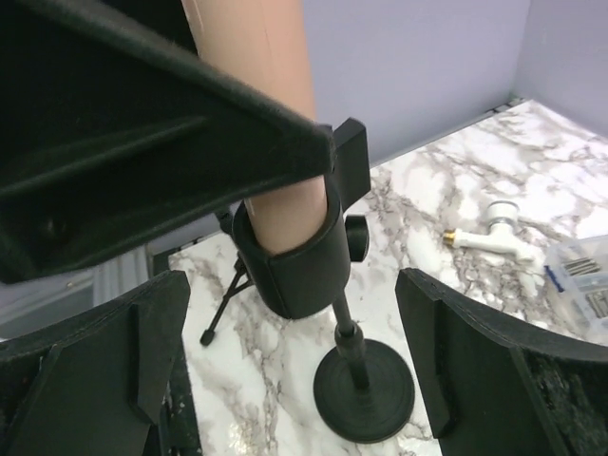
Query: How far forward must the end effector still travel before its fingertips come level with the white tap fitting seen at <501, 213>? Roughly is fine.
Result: 10 inches
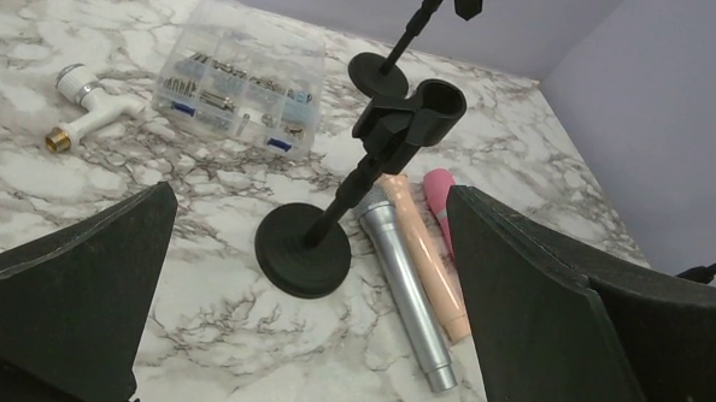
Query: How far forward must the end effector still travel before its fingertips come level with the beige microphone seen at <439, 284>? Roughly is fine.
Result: 5 inches
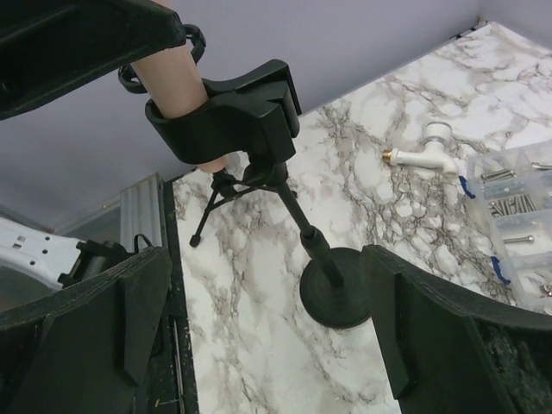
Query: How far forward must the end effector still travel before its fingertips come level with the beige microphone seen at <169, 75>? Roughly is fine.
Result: 4 inches
